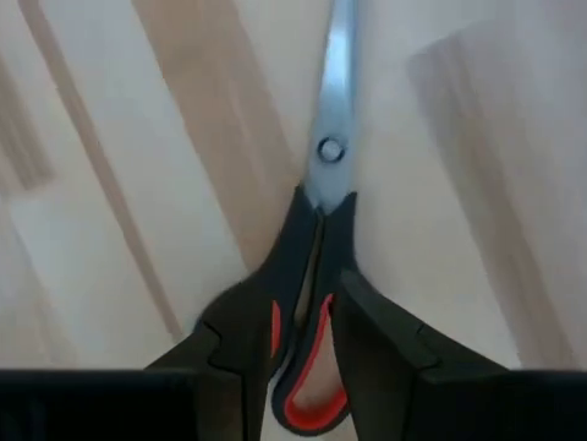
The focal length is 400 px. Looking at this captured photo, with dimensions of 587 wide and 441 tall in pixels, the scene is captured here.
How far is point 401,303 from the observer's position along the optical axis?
170mm

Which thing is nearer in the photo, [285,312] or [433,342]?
[433,342]

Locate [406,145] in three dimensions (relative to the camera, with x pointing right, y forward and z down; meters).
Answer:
(0.045, 0.162, -0.030)

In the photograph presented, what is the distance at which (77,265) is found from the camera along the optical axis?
16.9cm

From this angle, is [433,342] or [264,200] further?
[264,200]

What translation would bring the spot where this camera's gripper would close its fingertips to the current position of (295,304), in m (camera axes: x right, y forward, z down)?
(-0.001, 0.049, 0.014)

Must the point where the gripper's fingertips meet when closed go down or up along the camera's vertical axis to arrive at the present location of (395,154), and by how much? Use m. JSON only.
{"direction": "up", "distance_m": 0.045}

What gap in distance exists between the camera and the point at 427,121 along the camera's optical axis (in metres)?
0.16

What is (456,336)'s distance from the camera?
0.17 m

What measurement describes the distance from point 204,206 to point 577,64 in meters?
0.15

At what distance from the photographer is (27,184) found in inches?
6.52

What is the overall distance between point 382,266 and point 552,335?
7.5 centimetres

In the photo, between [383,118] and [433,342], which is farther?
[383,118]

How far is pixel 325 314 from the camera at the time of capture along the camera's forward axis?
6.35 inches

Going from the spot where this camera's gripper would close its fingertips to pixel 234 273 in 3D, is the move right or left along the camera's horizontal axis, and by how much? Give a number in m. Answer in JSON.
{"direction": "left", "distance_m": 0.027}

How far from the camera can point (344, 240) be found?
0.523 ft

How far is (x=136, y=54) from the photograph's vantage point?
159mm

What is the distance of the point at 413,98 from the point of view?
16.0cm

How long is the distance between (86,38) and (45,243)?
0.09 metres

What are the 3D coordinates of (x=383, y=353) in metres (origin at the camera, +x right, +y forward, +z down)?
(0.016, 0.072, 0.024)

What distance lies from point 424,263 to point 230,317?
0.11 meters

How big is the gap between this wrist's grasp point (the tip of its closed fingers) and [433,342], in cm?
4.6

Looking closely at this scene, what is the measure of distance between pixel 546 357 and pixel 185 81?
0.19 m

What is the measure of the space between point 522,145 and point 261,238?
11.0 centimetres

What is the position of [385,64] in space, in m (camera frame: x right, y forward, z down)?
(0.036, 0.159, -0.061)
